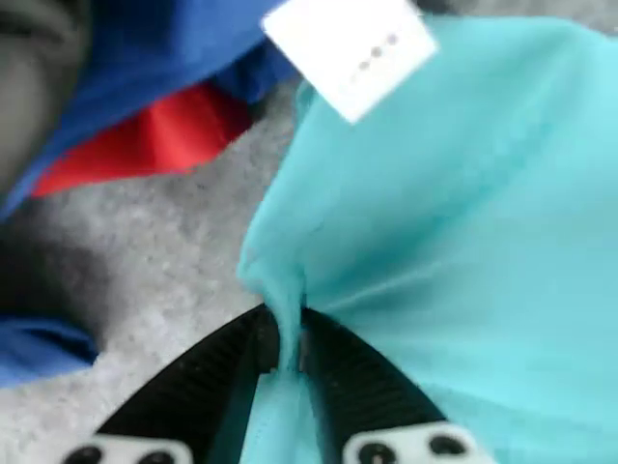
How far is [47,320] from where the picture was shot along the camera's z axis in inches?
3.96

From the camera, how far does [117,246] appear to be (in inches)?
3.79

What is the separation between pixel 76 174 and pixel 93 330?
52mm

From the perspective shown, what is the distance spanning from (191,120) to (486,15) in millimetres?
50

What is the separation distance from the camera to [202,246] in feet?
0.315

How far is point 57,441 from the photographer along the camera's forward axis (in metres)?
0.134

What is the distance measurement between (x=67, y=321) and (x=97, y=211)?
0.034 meters

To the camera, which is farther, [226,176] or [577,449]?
[577,449]

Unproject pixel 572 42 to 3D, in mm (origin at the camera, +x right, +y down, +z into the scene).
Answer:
(44, -30, 71)

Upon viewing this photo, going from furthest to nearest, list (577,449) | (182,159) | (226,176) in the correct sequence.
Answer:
1. (577,449)
2. (226,176)
3. (182,159)

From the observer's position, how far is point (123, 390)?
121 millimetres

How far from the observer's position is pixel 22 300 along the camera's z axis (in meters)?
0.105

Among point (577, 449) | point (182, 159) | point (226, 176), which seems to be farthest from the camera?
point (577, 449)

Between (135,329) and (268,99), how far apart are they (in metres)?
0.067

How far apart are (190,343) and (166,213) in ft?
0.125

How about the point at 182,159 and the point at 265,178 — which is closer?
the point at 182,159

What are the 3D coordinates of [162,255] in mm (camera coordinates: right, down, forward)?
(-30, 6, 97)

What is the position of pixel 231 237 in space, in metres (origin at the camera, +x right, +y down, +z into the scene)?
(-0.015, 0.002, 0.095)

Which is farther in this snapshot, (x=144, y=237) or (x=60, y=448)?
(x=60, y=448)

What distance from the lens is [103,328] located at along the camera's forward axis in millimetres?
109

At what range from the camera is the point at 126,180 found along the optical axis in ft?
0.288

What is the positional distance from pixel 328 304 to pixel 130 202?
0.179 feet

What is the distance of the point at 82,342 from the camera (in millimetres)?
109
